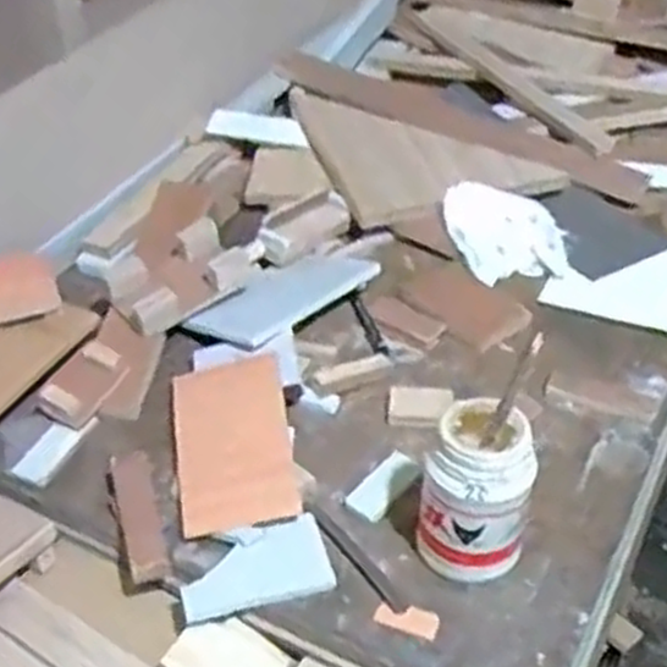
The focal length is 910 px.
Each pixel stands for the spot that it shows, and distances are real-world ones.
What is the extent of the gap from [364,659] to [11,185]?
68.4 centimetres

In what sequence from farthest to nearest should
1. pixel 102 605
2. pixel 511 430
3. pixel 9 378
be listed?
pixel 9 378 → pixel 102 605 → pixel 511 430

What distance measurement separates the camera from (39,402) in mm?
830

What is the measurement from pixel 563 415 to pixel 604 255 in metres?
0.242

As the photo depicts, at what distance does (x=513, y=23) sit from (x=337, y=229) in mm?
579

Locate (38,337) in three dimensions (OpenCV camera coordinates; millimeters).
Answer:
(-285, 4, 865)

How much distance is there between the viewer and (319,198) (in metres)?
1.061

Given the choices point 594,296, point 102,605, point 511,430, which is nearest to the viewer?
point 511,430

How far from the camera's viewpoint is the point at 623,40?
136.0 cm

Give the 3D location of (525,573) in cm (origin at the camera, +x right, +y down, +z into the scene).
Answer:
(15.0, 18.9, 71.8)

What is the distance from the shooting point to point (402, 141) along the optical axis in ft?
3.673

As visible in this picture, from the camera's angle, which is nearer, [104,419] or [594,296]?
[104,419]

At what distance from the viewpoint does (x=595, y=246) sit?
3.378 feet

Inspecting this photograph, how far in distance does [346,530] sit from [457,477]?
135 mm

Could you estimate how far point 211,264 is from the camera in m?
0.914

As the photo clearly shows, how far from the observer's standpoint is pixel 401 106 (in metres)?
1.256

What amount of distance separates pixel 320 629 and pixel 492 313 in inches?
16.35

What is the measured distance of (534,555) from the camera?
731 millimetres

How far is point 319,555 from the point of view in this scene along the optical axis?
70.7 centimetres

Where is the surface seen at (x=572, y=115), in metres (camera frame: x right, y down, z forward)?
(0.303, -0.275, 1.235)

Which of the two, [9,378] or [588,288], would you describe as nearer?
[9,378]

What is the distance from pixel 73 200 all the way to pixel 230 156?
0.203m

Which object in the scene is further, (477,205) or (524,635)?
(477,205)
